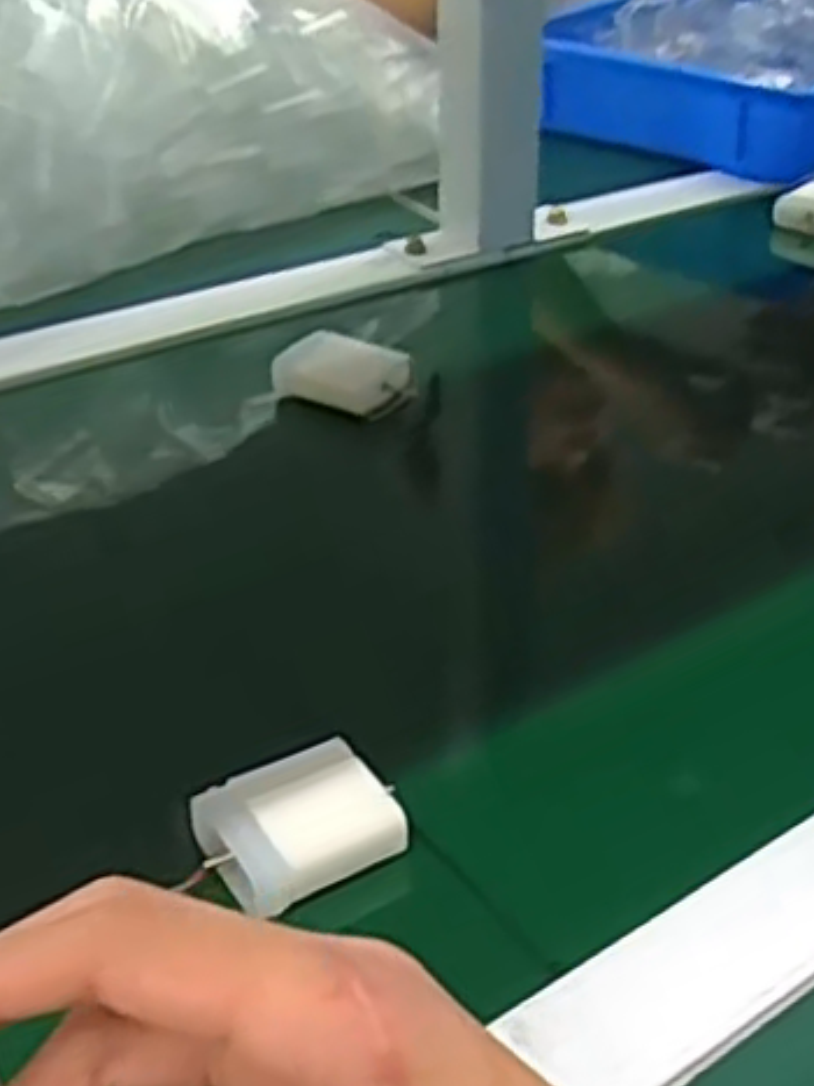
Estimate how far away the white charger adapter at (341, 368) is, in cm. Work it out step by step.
Endpoints: (274, 358), (412, 390)
True span ≈ 6.4 cm
Span in the image = √((412 − 274)² + (390 − 358)²) = 142 px
Focal length ≈ 1350 px
Distance = focal length × true span ÷ span in the image = 1350 × 6.4 ÷ 142 = 60.8 cm
